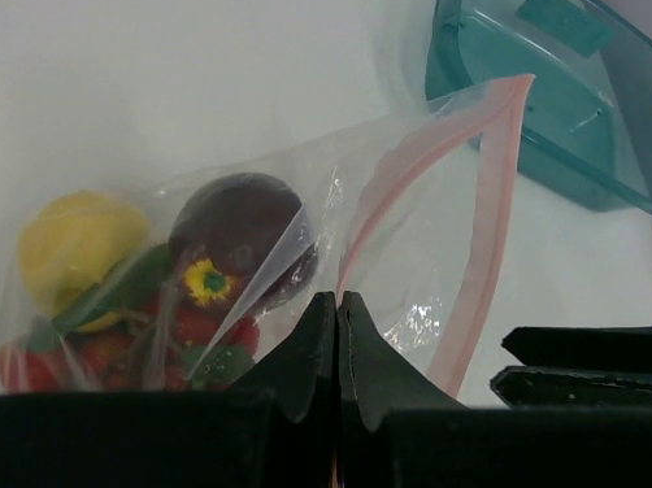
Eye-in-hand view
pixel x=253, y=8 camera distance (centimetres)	50
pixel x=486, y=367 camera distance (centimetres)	50
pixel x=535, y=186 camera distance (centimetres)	60
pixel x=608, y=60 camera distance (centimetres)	66
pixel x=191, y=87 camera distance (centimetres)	45
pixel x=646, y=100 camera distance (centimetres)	66
